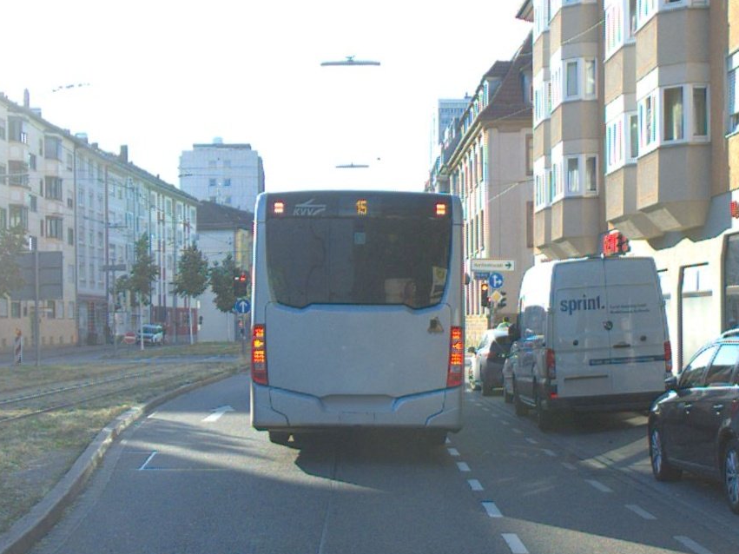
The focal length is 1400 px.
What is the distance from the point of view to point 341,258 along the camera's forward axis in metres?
16.1

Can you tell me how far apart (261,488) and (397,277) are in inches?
133

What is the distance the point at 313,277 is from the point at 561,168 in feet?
93.7

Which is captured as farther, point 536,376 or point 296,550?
point 536,376

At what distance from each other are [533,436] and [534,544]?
10456 mm

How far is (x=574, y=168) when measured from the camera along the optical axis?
145ft

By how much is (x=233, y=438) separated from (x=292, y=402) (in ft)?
14.4

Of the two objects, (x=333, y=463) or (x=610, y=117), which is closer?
(x=333, y=463)

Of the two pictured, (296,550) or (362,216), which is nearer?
(296,550)

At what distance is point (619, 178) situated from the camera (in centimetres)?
3476

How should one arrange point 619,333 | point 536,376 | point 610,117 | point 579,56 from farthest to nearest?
point 579,56 → point 610,117 → point 536,376 → point 619,333

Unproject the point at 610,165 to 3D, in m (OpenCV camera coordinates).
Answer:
(6.21, -2.73, 36.26)

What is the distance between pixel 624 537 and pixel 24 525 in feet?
14.7

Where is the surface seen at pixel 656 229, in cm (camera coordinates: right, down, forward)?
(696, -109, 3420)

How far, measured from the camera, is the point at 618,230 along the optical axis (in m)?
36.1

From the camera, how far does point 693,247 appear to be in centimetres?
3171

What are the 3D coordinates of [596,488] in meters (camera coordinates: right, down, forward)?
(2.28, 2.03, 14.07)

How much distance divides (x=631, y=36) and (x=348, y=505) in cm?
2496

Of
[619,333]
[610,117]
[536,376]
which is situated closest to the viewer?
[619,333]

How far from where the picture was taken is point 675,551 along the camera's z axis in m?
10.00

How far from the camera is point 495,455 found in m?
17.8

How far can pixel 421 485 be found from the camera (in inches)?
564

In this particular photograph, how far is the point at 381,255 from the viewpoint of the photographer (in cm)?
1616
